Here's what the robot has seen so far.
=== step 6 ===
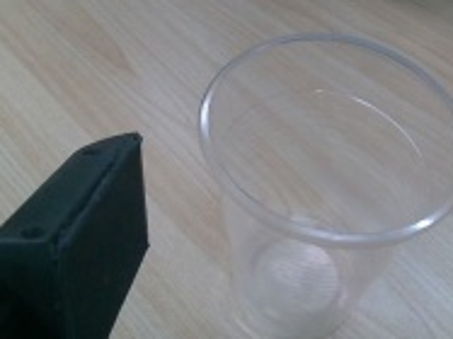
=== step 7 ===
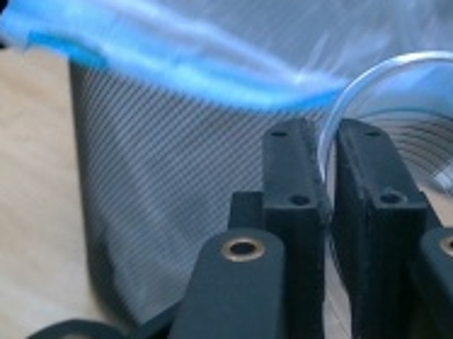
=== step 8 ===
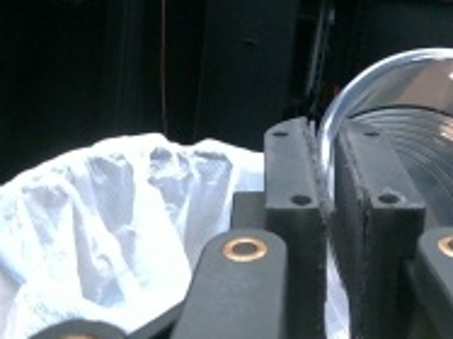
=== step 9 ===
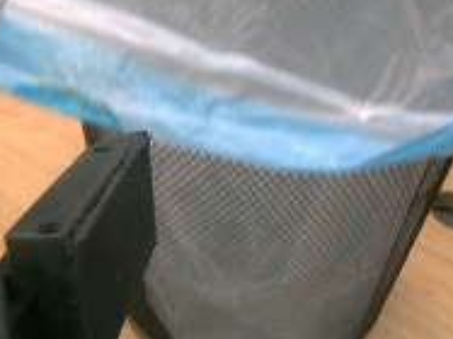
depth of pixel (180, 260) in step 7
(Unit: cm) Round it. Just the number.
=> 30
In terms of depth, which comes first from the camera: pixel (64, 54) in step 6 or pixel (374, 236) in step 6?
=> pixel (374, 236) in step 6
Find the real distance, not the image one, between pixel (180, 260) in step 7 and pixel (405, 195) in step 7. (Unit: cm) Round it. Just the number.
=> 23
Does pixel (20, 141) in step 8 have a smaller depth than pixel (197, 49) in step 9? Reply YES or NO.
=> NO.
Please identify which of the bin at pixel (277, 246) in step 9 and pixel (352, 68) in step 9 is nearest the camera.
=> pixel (352, 68) in step 9
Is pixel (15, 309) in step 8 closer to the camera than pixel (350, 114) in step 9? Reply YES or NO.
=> NO.
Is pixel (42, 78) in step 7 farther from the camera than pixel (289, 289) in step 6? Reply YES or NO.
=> YES.
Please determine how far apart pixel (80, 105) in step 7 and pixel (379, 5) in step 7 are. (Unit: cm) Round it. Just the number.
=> 17
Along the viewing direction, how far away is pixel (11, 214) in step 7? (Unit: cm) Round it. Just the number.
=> 44
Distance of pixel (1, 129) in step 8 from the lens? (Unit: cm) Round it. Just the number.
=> 149
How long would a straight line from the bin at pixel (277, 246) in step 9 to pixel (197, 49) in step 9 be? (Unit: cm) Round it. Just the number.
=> 12
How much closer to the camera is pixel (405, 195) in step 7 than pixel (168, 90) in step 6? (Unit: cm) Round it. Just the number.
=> 19
